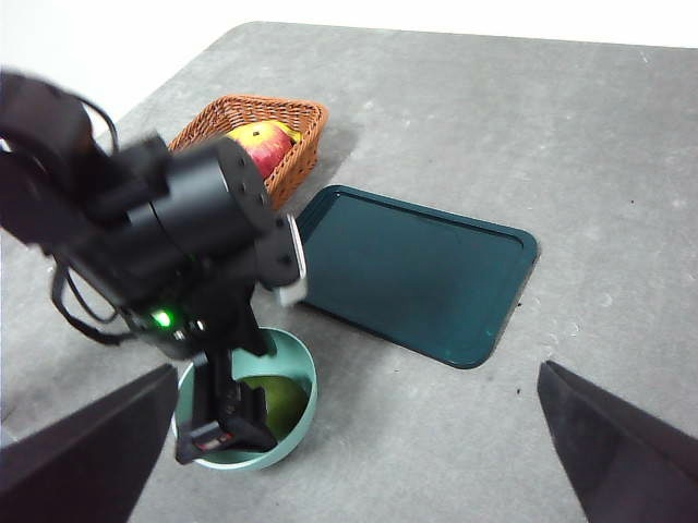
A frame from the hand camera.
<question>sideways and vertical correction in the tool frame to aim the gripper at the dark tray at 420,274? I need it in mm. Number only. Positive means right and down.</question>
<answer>+63, +120</answer>
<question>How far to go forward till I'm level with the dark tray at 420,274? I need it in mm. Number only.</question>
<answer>353</answer>
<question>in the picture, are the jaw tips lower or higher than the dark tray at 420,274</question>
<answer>lower</answer>
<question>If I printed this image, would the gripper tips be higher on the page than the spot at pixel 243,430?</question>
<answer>yes</answer>
